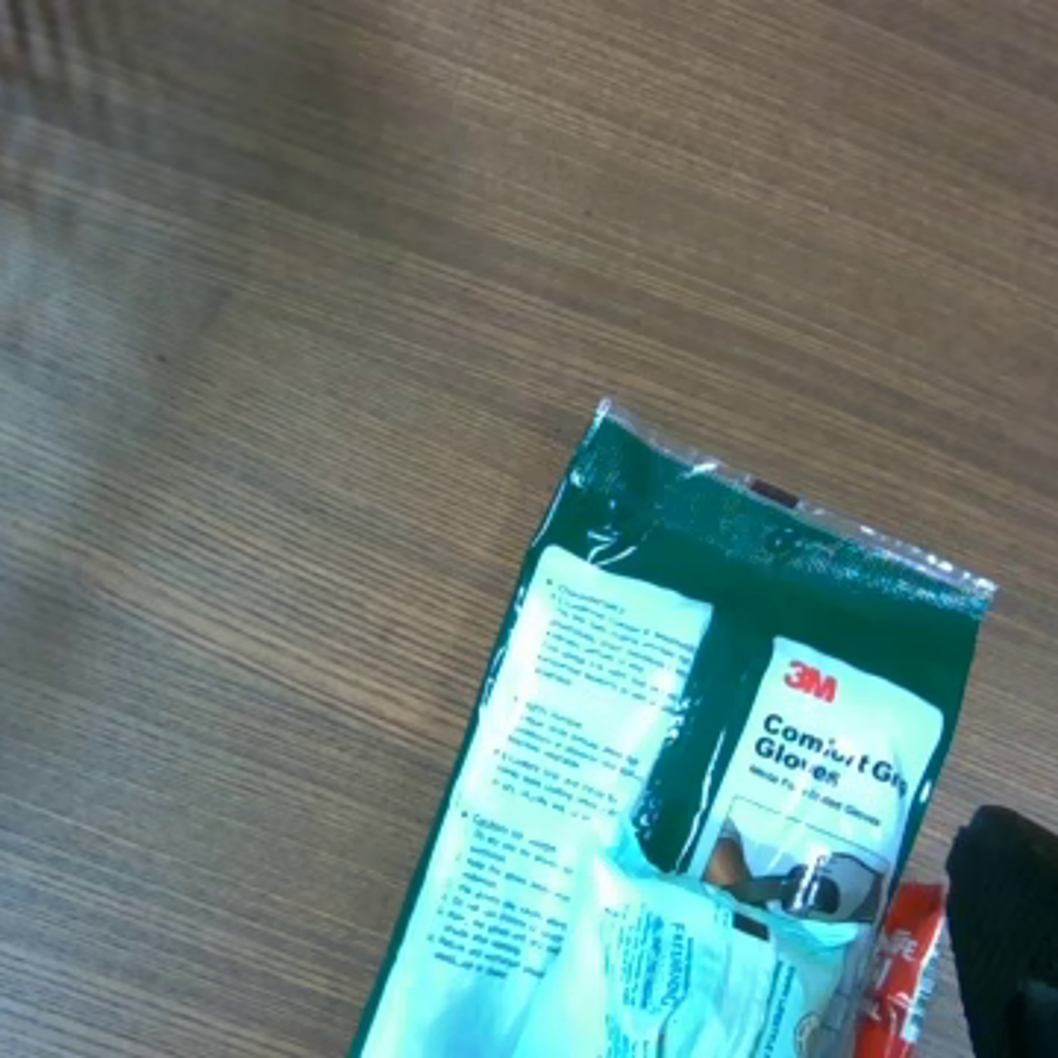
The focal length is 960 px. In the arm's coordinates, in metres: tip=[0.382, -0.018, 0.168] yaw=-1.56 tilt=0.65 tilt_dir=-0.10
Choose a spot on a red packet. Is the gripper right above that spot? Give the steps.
Red packet: at (900, 971)
Spot straight below the gripper: (395, 769)
Error right in the picture ≈ 0.133 m
Error up in the picture ≈ -0.050 m
Picture right, in the arm's axes = (cos(yaw), sin(yaw)) = (cos(-1.56), sin(-1.56)) = (0.011, -1.000)
Picture up, in the arm's axes = (-sin(yaw), cos(yaw)) = (1.000, 0.011)
Move = error right × picture right + error up × picture up = 0.133 × (0.011, -1.000) + (-0.050) × (1.000, 0.011) = (-0.049, -0.134) m
Target = tip + move = (0.382, -0.018) + (-0.049, -0.134) = (0.333, -0.152) m
Length of the move = √((-0.049)² + (-0.134)²) = 0.143 m
Lined up (within 0.02 m)? 0.143 ≥ 0.02, so no
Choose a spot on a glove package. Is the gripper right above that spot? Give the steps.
Glove package: at (601, 677)
Spot straight below the gripper: (395, 769)
Error right in the picture ≈ 0.056 m
Error up in the picture ≈ 0.026 m
Picture right, in the arm's axes = (cos(yaw), sin(yaw)) = (cos(-1.56), sin(-1.56)) = (0.011, -1.000)
Picture up, in the arm's axes = (-sin(yaw), cos(yaw)) = (1.000, 0.011)
Move = error right × picture right + error up × picture up = 0.056 × (0.011, -1.000) + 0.026 × (1.000, 0.011) = (0.027, -0.056) m
Target = tip + move = (0.382, -0.018) + (0.027, -0.056) = (0.409, -0.074) m
Length of the move = √(0.027² + (-0.056)²) = 0.062 m
Lined up (within 0.02 m)? 0.062 ≥ 0.02, so no
